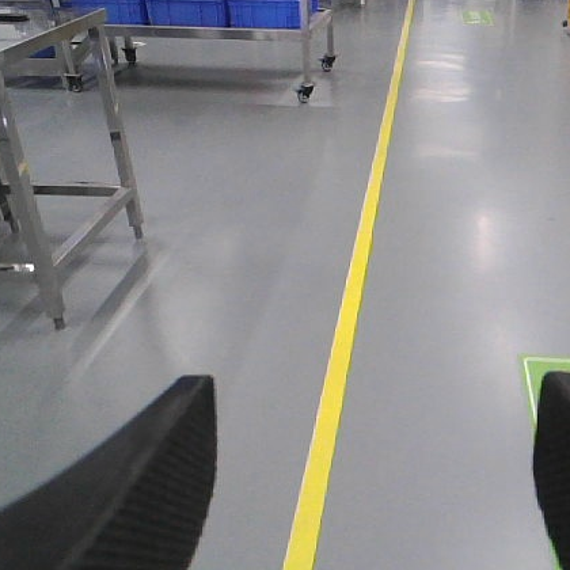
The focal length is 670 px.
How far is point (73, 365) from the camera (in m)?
1.807
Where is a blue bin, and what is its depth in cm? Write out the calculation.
Pixel: (187, 4)
Endpoints: (147, 4), (225, 4)
Size in the image = 225 - 147 = 78 px
True size: about 47.0 cm
Distance from the camera = focal length * true size / size in the image = 670 * 47.0 / 78 = 403.7 cm
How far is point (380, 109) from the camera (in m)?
3.815
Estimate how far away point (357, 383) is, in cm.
173.9
